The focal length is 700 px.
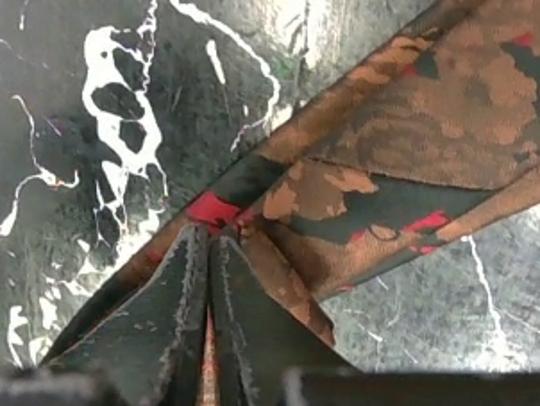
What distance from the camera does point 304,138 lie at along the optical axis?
166 millimetres

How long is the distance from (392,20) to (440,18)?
0.013 meters

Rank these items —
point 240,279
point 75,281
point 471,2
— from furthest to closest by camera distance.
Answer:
1. point 75,281
2. point 471,2
3. point 240,279

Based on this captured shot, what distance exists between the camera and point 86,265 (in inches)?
9.15

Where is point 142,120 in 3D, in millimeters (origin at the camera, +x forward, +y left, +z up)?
(193, 36, 23)

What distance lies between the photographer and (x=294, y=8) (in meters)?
0.159

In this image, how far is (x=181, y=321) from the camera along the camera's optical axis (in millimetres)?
100

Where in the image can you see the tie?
(494, 95)

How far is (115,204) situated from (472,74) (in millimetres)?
118

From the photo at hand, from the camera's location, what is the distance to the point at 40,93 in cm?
20.3

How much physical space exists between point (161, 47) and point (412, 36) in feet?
0.217

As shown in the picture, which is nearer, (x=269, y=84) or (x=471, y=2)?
(x=471, y=2)

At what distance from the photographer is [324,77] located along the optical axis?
0.539ft

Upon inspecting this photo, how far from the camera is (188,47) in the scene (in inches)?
6.90

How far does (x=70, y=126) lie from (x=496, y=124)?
0.402 feet

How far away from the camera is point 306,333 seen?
0.094 meters

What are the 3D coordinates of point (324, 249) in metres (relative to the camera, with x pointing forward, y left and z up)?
(0.165, -0.012, -0.011)

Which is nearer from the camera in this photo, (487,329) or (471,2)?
(471,2)
